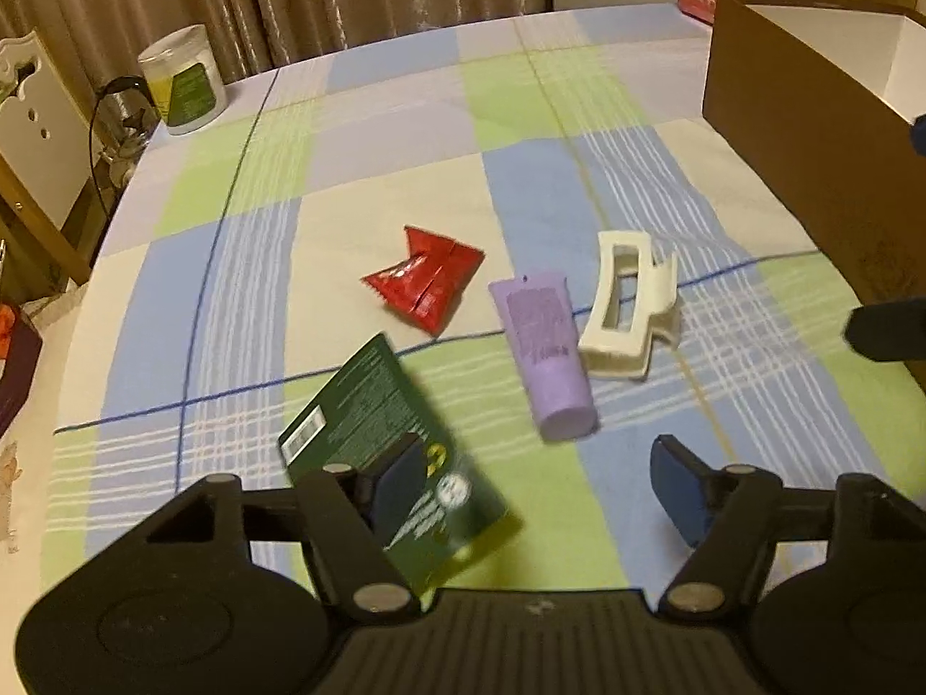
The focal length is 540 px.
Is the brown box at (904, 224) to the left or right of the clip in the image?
Right.
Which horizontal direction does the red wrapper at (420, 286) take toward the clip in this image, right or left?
Right.
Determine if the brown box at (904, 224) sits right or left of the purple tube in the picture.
Right.
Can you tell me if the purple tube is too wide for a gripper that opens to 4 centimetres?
No.
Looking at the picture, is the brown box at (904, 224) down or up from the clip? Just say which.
Up.
